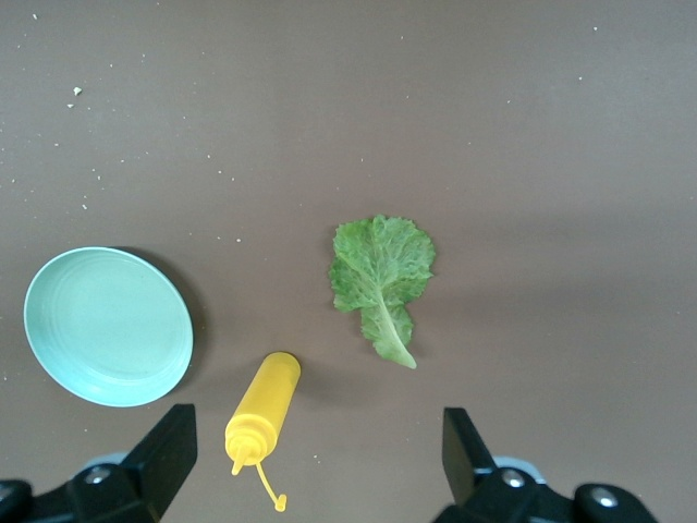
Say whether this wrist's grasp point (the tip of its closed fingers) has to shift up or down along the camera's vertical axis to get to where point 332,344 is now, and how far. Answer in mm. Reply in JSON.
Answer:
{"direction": "down", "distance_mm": 37}

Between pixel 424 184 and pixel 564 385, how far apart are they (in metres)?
0.29

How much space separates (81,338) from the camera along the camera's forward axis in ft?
1.67

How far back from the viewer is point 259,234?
1.544 feet

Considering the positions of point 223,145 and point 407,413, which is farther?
point 407,413

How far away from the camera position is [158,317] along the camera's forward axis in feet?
1.63

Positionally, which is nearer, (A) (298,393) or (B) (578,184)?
(B) (578,184)

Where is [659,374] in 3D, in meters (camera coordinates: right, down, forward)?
(0.359, 0.129, 0.486)

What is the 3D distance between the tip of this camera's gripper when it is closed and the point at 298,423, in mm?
396

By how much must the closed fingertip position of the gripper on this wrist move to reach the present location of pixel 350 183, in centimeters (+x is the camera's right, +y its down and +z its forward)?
(0.9, -14.5, 28.8)

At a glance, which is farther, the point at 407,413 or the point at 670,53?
the point at 407,413

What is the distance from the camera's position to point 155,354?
509mm

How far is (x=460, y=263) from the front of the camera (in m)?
0.47

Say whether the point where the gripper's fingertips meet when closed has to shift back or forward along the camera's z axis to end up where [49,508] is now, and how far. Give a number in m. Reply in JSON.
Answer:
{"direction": "back", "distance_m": 0.064}

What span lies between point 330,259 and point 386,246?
0.07 m

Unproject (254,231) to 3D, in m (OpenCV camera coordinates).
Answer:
(-0.108, -0.035, 0.470)

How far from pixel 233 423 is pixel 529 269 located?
13.50 inches

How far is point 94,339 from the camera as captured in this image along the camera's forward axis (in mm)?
510

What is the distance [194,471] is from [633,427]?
55.8 centimetres

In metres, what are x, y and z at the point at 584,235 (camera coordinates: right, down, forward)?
(0.251, -0.030, 0.452)

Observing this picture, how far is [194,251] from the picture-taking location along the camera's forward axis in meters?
0.48

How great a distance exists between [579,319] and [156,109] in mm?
519

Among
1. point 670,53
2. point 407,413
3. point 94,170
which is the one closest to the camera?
point 670,53

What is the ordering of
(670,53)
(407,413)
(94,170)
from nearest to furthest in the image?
(670,53) → (94,170) → (407,413)

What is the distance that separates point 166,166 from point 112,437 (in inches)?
14.39

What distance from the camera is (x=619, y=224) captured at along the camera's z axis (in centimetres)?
44.7

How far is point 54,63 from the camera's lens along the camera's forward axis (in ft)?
1.43
